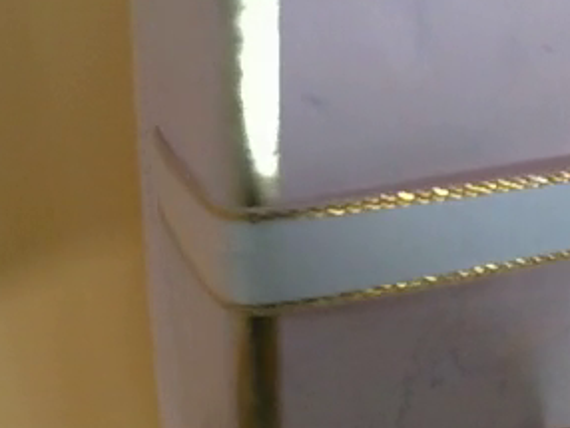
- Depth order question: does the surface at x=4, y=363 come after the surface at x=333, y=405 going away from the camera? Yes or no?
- Yes.
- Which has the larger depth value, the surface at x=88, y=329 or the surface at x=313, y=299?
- The surface at x=88, y=329.
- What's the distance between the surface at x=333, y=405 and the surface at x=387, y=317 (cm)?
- 1 cm.
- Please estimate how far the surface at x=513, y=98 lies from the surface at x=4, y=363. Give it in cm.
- 12 cm.
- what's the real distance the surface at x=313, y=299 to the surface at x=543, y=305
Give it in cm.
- 3 cm.
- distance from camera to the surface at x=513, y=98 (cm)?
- 7 cm.
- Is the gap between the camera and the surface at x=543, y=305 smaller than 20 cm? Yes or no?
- Yes.
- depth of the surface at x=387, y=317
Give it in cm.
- 8 cm.
